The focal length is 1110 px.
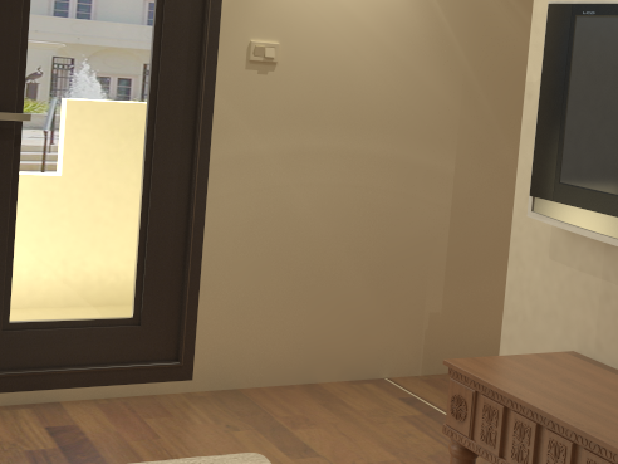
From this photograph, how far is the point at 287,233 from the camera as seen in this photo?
4.77 meters

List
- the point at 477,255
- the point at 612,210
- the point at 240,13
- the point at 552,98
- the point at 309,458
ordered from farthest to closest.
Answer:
1. the point at 477,255
2. the point at 240,13
3. the point at 309,458
4. the point at 552,98
5. the point at 612,210

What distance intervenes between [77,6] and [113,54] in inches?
9.1

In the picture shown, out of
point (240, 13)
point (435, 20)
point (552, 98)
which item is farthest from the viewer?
point (435, 20)

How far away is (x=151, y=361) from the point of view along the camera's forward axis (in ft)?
15.2

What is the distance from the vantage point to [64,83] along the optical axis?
4.29m

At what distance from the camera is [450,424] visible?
3603mm

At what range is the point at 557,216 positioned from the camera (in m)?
3.78

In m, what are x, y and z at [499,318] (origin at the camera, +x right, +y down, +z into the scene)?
(0.91, 0.41, 5.36)

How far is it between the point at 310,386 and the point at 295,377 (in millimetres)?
76

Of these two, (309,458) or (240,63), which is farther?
(240,63)

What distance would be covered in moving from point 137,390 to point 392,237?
1.30m

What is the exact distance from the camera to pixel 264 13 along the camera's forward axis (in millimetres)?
4541

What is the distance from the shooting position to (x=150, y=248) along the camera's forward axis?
14.9 ft

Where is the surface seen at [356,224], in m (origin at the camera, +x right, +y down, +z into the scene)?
(0.21, -0.03, 4.91)

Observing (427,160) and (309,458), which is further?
(427,160)

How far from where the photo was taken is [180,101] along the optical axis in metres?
4.47

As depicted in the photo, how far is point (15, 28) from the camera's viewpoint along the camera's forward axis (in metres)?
4.14

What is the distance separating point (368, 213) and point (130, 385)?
1.25 metres

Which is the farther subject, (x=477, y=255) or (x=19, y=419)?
(x=477, y=255)

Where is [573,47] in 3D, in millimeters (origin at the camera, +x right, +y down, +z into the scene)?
(886, -617, 3666)

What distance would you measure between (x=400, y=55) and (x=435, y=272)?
40.0 inches

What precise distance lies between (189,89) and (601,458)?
7.49ft
